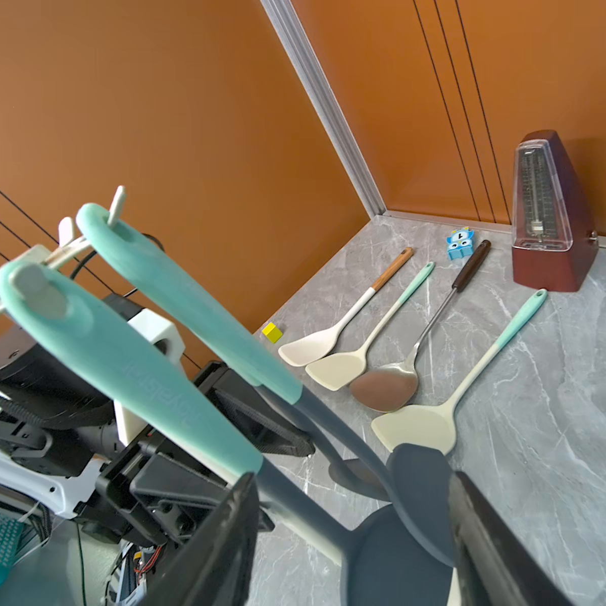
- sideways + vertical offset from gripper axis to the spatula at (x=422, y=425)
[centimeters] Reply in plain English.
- Aligning the claw with the spatula at (x=422, y=425) in the tool frame takes 8.6 cm right and 24.4 cm down.
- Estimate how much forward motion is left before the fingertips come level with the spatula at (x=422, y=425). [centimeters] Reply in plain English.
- Depth-wise, along the approach, the spatula at (x=422, y=425) lies in front of the fingers by 25.8 cm.
